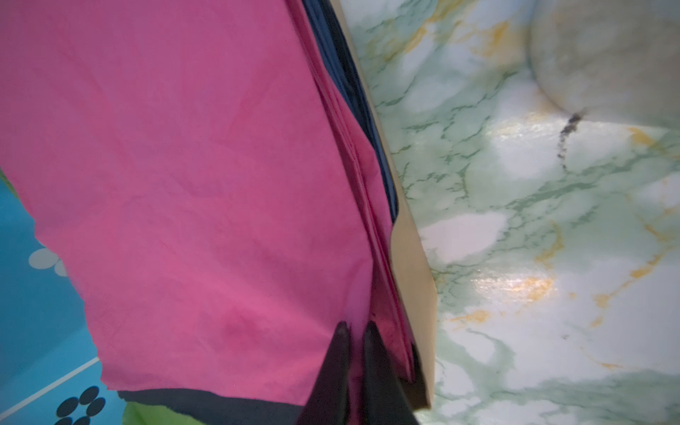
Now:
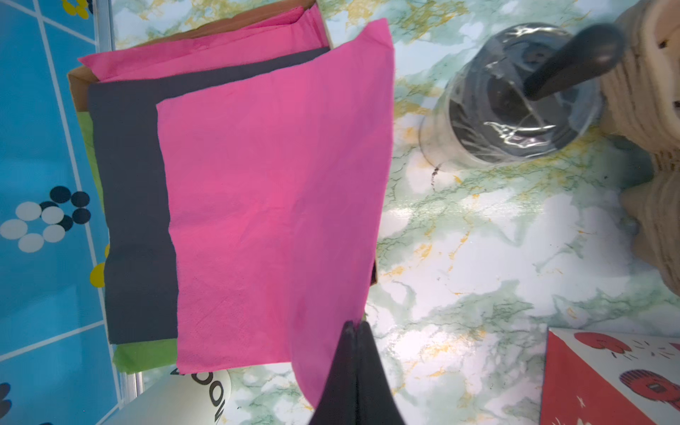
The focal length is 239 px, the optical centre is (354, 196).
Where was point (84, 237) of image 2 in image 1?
hidden
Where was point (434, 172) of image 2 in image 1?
[566, 128]
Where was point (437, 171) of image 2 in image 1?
[578, 123]
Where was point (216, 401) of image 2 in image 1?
out of view
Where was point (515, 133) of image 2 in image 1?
out of view
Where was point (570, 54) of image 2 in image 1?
moved
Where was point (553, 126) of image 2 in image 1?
out of view
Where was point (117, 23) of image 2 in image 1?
out of view
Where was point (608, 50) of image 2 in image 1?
moved
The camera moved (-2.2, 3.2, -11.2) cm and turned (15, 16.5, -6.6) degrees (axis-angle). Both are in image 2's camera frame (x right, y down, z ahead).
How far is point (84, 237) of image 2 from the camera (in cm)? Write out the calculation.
In image 1: hidden, so can't triangulate
Depth ~ 27.9 cm
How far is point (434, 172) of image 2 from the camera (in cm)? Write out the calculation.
In image 1: (566, 128)
Lens distortion: small
Without the rotation = (566, 128) rotated by (-15, -16.5, 6.6) degrees = (464, 215)
Disparity in y = 215 - 172 = 43 px
Pixels from centre = 215 - 196 = 19 px
Depth = (focal length * move down - pixels from centre * move ahead) / disparity = (239 * 3.2 - 19 * (-11.2)) / 43 = (764.8 - (-212.8)) / 43 = 977.6 / 43 = 22.7 cm
